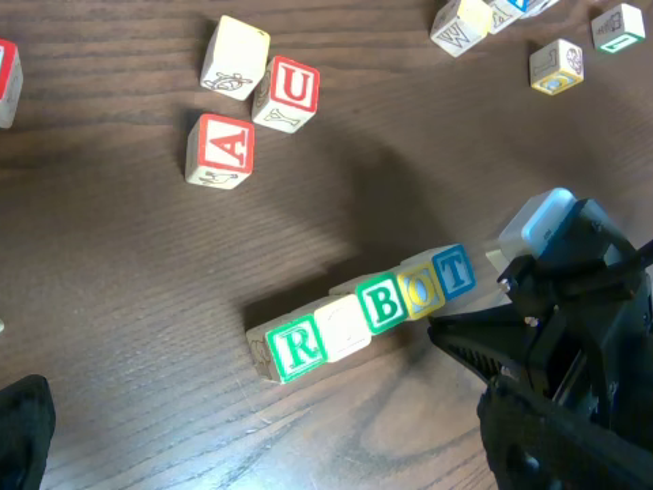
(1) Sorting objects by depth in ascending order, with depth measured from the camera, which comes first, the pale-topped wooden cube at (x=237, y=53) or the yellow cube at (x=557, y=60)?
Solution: the pale-topped wooden cube
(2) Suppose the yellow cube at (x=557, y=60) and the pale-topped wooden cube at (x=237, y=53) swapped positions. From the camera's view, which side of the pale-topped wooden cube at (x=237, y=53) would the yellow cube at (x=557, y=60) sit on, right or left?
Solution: left
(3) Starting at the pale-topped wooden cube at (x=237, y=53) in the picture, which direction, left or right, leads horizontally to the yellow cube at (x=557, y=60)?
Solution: right
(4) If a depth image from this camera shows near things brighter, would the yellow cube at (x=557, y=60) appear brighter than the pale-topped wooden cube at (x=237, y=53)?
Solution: no
